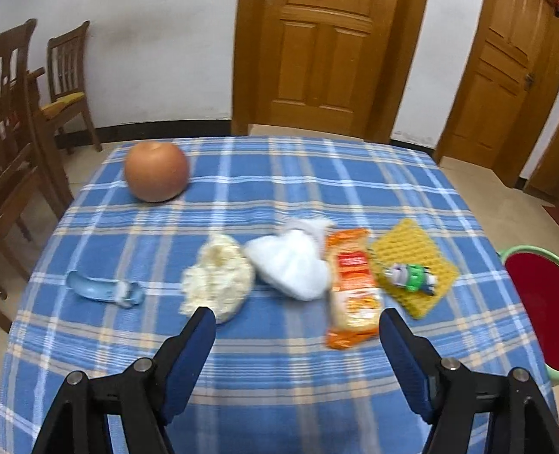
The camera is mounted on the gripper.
Question: From the camera, how far is point (131, 346), in millimetres? Leave out the unit.
Answer: 161

Question: Point (381, 131) or point (399, 409): which one is nearer the camera?
Answer: point (399, 409)

Question: At what distance from the camera does point (255, 214) appear, in millimetres? Leave out the unit.
Answer: 267

Question: What's the camera depth reading for point (234, 123), in millimetres? Leave out the unit.
Answer: 1498

Question: How far off is point (317, 24) from whoever took this picture, in millimetres? Leave out the unit.
Answer: 1221

Question: Any idea how far point (294, 17) is from point (234, 123), in millimetres? Leave out the unit.
Answer: 765

Question: So is point (294, 17) further from the camera than 2000mm, would you say? Return a boolean.
Answer: False

Question: Point (131, 346) to point (381, 131), how far, in millimetres? Leave out the unit.
Answer: 1654

